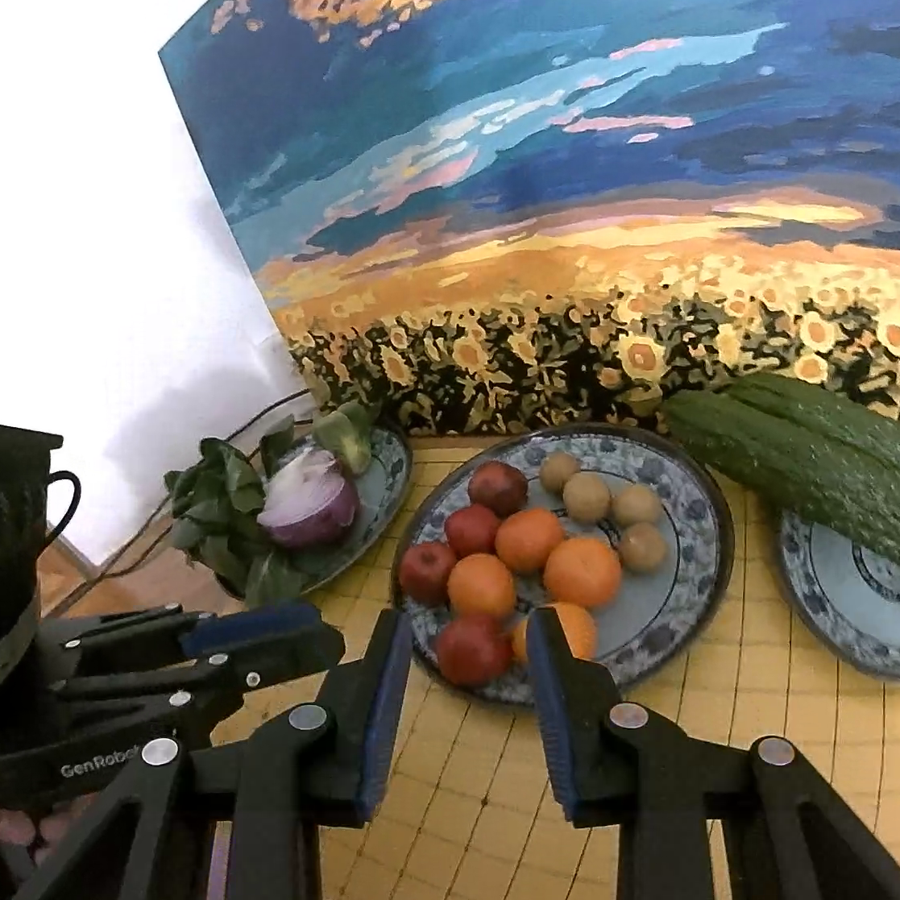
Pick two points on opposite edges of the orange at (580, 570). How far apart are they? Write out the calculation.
True span ≈ 3.3 cm
Edge pixels: (547, 562), (620, 580)
Span in pixels = √((620 - 547)² + (580 - 562)²) = 75 px
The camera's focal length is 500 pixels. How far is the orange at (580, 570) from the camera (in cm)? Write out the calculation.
Distance = focal length × true span / span in pixels = 500 × 3.3 / 75 = 22.0 cm
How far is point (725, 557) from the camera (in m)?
0.199
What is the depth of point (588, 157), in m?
0.197
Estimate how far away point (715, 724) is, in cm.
16.8
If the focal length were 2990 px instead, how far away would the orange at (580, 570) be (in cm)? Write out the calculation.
Distance = focal length × true span / span in pixels = 2990 × 3.3 / 75 = 131.6 cm
